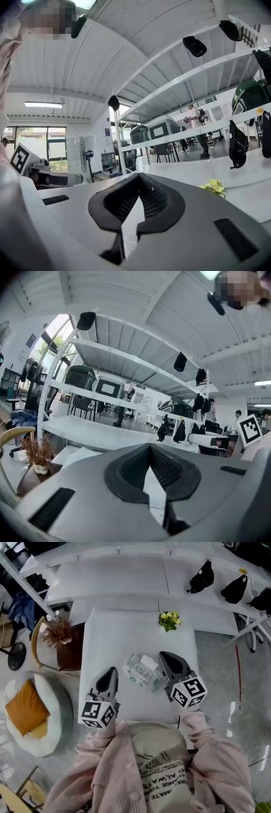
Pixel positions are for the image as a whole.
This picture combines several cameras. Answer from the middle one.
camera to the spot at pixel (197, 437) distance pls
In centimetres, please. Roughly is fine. Around 17 centimetres.
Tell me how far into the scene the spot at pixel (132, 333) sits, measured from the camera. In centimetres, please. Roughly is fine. The spot at pixel (132, 333) sits about 77 centimetres away.
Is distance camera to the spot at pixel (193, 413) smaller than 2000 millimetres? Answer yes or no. Yes.
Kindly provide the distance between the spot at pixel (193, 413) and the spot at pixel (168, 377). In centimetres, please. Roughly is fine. roughly 85 centimetres
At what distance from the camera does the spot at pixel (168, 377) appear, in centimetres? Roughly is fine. I'd estimate 77 centimetres.
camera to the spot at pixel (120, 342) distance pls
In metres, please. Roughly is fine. It's 0.99 metres away.
